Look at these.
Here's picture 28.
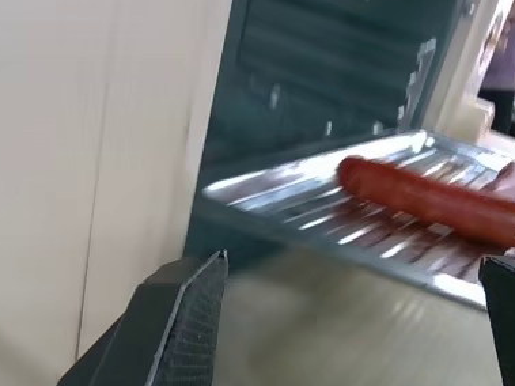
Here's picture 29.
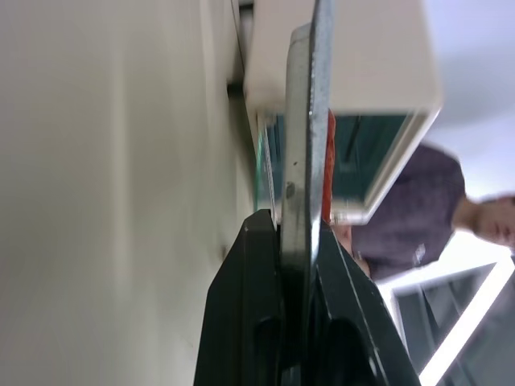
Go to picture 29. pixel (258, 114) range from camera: 29.2 centimeters.
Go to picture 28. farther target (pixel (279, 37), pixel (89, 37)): Pixel (279, 37).
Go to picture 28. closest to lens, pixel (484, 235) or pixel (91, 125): Pixel (91, 125).
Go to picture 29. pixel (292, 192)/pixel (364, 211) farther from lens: Pixel (364, 211).
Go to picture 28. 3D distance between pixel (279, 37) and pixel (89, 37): 28.9 centimeters.
